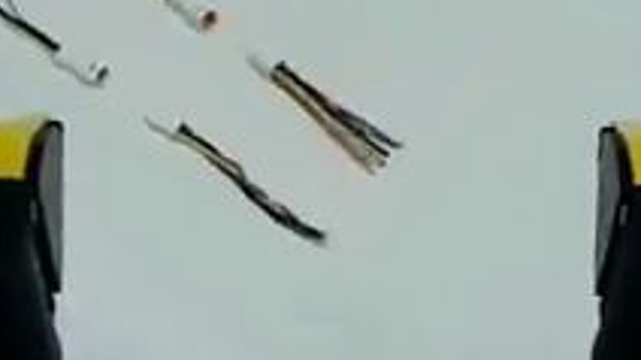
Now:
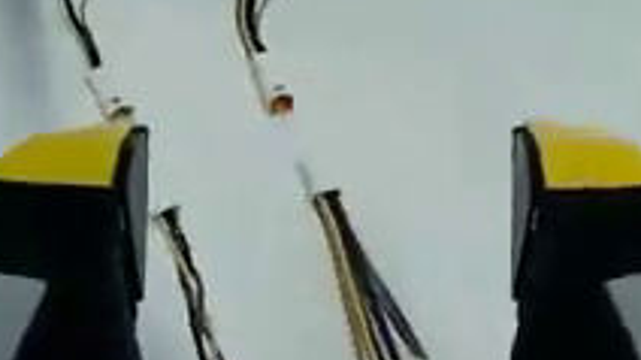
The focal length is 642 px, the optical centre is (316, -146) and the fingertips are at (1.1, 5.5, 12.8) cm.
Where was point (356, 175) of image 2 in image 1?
[293, 45]
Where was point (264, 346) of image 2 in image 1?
[301, 183]
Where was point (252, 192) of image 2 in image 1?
[225, 87]
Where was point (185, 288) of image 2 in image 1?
[227, 173]
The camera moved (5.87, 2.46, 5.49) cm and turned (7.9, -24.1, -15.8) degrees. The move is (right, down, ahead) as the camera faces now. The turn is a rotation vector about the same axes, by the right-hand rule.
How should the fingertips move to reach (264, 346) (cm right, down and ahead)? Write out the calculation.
Match in image 1: (301, 183)
Lens distortion: large, but it has little effect on this depth
Without the rotation = (301, 183) rotated by (-7.9, 24.1, 15.8) degrees = (472, 346)
Shift in x = 472 - 264 = 208 px
Pixels from centre = 472 - 316 = 156 px
Depth = (focal length * move right - pixels from centre * move ahead) / shift = (642 * 5.87 - 156 * 5.49) / 208 = (3768.54 - 856.44) / 208 = 2912.1 / 208 = 14.0 cm
Right of the camera ~ -1.4 cm
Down from the camera ~ 13.7 cm
Offset = (right, down, depth) - fingertips = (-1.4, 13.7, 14.0) - (1.1, 5.5, 12.8) = (-2.5, 8.2, 1.2) cm
Between the fingers? no
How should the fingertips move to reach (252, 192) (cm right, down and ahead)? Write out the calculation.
Match in image 1: (225, 87)
Lens distortion: large, but it has little effect on this depth
Without the rotation = (225, 87) rotated by (-7.9, 24.1, 15.8) degrees = (421, 198)
Shift in x = 421 - 252 = 169 px
Pixels from centre = 421 - 316 = 105 px
Depth = (focal length * move right - pixels from centre * move ahead) / shift = (642 * 5.87 - 105 * 5.49) / 169 = (3768.54 - 576.45) / 169 = 3192.09 / 169 = 18.9 cm
Right of the camera ~ -2.1 cm
Down from the camera ~ 11.1 cm
Offset = (right, down, depth) - fingertips = (-2.1, 11.1, 18.9) - (1.1, 5.5, 12.8) = (-3.2, 5.6, 6.1) cm
Between the fingers? no
